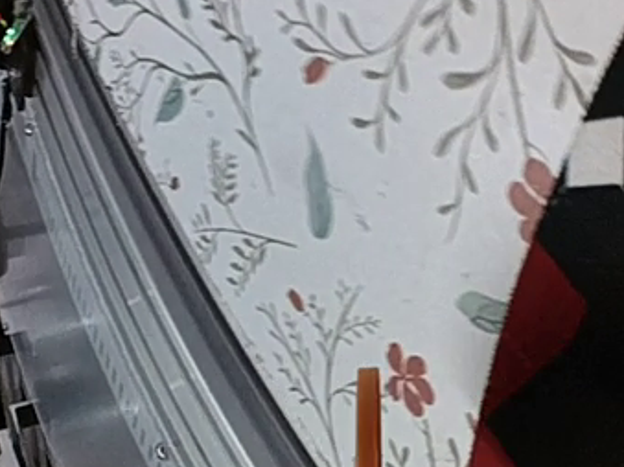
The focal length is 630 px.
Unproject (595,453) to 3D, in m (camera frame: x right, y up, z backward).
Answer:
(0.056, -0.044, -0.111)

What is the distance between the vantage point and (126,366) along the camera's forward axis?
33.7cm

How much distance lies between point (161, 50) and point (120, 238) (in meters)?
0.112

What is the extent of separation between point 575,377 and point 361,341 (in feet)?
0.223

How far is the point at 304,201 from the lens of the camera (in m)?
0.181

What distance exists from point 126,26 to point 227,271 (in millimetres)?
132

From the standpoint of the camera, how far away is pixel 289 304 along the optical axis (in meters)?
0.196

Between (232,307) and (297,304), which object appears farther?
(232,307)

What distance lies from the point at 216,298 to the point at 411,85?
0.128 metres

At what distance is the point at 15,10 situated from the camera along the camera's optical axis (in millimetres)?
415

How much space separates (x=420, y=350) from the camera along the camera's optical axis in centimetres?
15.2

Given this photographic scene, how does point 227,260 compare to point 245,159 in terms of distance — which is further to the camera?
point 227,260

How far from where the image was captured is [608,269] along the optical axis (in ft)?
0.343

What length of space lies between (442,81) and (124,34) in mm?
196

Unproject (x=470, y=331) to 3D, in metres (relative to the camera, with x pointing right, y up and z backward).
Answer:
(0.036, -0.022, -0.137)

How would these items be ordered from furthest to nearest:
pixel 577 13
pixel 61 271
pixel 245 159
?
pixel 61 271, pixel 245 159, pixel 577 13

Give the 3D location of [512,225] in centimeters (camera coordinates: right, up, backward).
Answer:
(4.1, 0.2, -12.3)

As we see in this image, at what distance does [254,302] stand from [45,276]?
34.3cm

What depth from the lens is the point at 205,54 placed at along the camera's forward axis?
216 millimetres

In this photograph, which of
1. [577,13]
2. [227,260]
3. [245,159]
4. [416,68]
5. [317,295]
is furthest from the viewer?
[227,260]

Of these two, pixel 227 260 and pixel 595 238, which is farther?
pixel 227 260

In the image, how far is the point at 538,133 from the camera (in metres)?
0.115

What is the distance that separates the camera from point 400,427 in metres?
0.163
